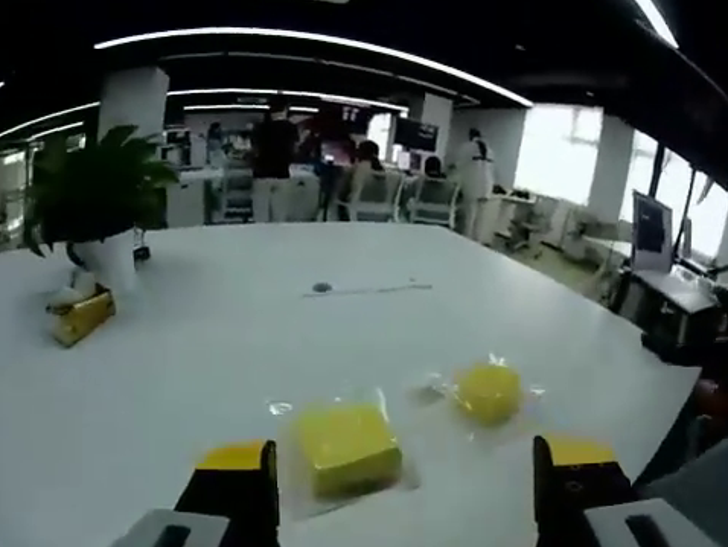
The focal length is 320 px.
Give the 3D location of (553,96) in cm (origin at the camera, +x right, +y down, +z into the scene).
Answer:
(310.4, -311.9, 421.9)

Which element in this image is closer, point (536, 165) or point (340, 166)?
point (340, 166)

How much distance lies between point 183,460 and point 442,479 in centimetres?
25.7

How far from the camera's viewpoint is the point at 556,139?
4448 millimetres

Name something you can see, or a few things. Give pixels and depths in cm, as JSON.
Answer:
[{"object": "white desk", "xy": [140, 369], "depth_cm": 35.0}, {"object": "round yellow block", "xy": [489, 392], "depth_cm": 34.0}, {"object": "square yellow block", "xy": [348, 448], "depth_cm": 24.8}]

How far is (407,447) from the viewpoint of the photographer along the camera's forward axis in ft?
0.98

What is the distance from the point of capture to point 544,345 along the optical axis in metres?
0.51

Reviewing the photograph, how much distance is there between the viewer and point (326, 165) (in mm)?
3494

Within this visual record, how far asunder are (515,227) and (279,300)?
4.64 meters

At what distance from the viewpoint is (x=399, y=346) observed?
0.48m

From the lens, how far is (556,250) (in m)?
4.25

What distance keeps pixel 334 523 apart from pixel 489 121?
272.60 inches

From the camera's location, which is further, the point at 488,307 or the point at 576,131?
the point at 576,131

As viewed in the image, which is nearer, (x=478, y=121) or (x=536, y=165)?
(x=536, y=165)

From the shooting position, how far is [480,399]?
1.105ft

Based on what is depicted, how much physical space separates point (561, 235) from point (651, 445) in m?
4.72

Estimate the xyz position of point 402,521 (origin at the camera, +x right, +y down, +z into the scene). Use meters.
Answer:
(0.026, 0.210, 0.214)

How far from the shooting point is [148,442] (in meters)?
0.25
